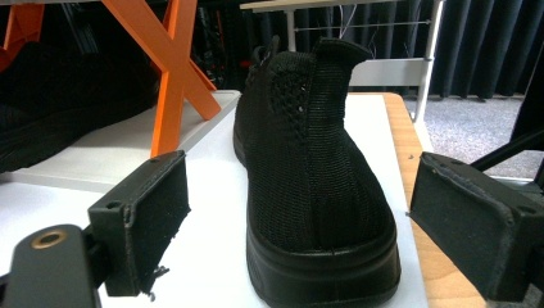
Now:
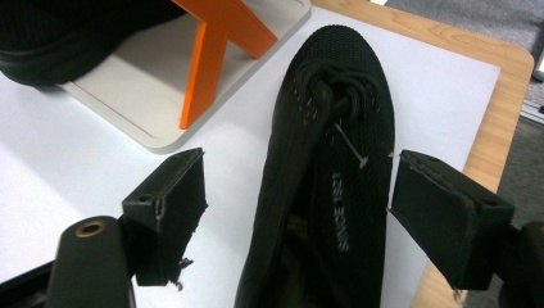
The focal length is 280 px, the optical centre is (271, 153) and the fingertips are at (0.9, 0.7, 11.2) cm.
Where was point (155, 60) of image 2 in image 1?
[118, 139]
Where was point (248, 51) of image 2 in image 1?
[200, 112]
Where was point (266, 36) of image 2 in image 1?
[212, 102]
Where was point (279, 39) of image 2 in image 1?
[222, 109]
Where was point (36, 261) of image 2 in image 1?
out of view
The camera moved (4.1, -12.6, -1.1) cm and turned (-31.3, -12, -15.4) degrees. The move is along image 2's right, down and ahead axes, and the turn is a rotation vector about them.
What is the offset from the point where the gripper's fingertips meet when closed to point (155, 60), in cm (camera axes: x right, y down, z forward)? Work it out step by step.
In image 1: (118, 139)
Lens distortion: small
Corrected for the turn = (118, 139) rotated by (31.3, 12, 15.4) degrees = (194, -68)
Shift in y = -68 − 60 = -128 px
Pixels from centre = -68 − 153 = -221 px
Depth = (focal length × move down − pixels from centre × move ahead) / shift = (280 × (-12.6) − (-221) × (-1.1)) / (-128) = (-3528 − 243.1) / (-128) = -3771.1 / (-128) = 29.5 cm
Right of the camera = (x − centre x) × depth / focal length = (155 − 271) × 29.5 / 280 = -12.2 cm
Down from the camera = (y − centre y) × depth / focal length = (60 − 153) × 29.5 / 280 = -9.8 cm
Offset = (right, down, depth) − fingertips = (-12.2, -9.8, 29.5) − (0.9, 0.7, 11.2) = (-13.1, -10.5, 18.3) cm
Is that point where the fingertips would close? no
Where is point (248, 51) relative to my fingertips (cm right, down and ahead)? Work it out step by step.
In image 1: (200, 112)
Lens distortion: small
Corrected for the turn = (200, 112) rotated by (31.3, 12, 15.4) degrees = (291, -89)
Shift in y = -89 − 51 = -140 px
Pixels from centre = -89 − 153 = -242 px
Depth = (focal length × move down − pixels from centre × move ahead) / shift = (280 × (-12.6) − (-242) × (-1.1)) / (-140) = (-3528 − 266.2) / (-140) = -3794.2 / (-140) = 27.1 cm
Right of the camera = (x − centre x) × depth / focal length = (248 − 271) × 27.1 / 280 = -2.2 cm
Down from the camera = (y − centre y) × depth / focal length = (51 − 153) × 27.1 / 280 = -9.9 cm
Offset = (right, down, depth) − fingertips = (-2.2, -9.9, 27.1) − (0.9, 0.7, 11.2) = (-3.1, -10.6, 15.9) cm
Is that point where the fingertips would close? no
